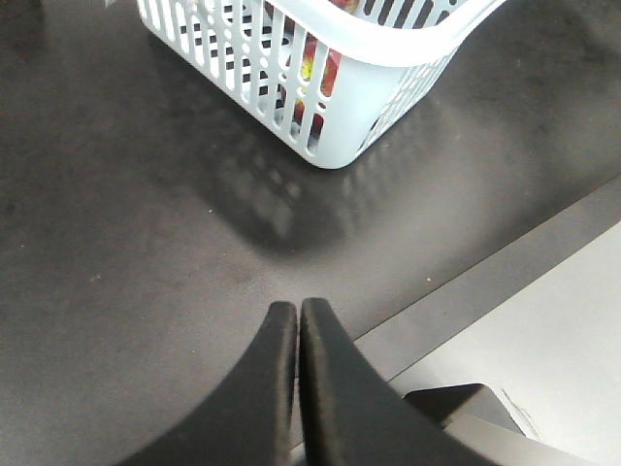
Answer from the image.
What's the camera's distance to the spot at column 368, row 149?
[A] 26.1cm [B] 37.9cm

B

What's the camera's distance to the spot at column 310, row 209?
[A] 72.0cm [B] 16.5cm [C] 34.5cm

C

What's the camera's distance to the spot at column 19, row 343?
[A] 4.4cm [B] 8.1cm [C] 14.9cm [D] 27.4cm

D

What's the camera's distance to the spot at column 307, row 434?
[A] 5.1cm [B] 9.4cm

B

What's the camera's distance to the spot at column 220, row 116?
[A] 17.4cm [B] 37.4cm [C] 25.5cm [D] 11.8cm

B

What's the camera's distance to the spot at column 130, row 292?
[A] 9.6cm [B] 16.9cm [C] 29.7cm

C

